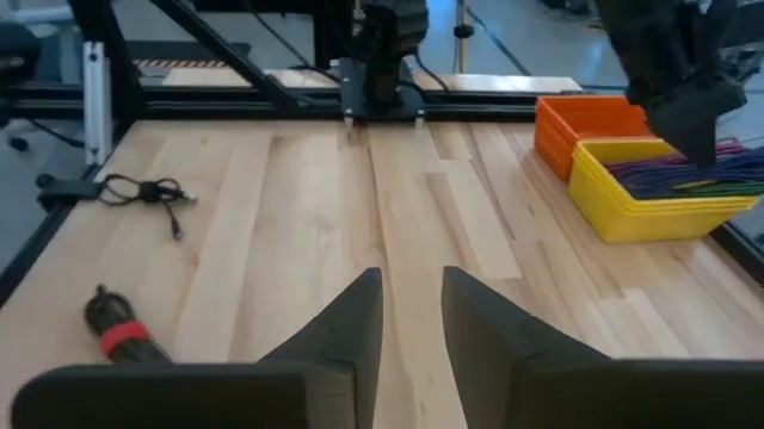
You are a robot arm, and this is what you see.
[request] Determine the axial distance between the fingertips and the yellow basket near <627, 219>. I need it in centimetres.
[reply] 26.9
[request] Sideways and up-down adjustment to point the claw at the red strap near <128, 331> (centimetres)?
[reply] left: 20.0, then down: 12.8
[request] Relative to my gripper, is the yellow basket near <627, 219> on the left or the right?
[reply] right
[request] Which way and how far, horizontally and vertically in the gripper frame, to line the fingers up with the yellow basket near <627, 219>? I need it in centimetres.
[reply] right: 24.1, then down: 8.4
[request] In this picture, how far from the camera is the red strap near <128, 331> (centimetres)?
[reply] 29.0
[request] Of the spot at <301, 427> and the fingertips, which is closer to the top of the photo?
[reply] the fingertips
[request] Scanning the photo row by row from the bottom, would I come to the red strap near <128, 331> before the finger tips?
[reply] yes
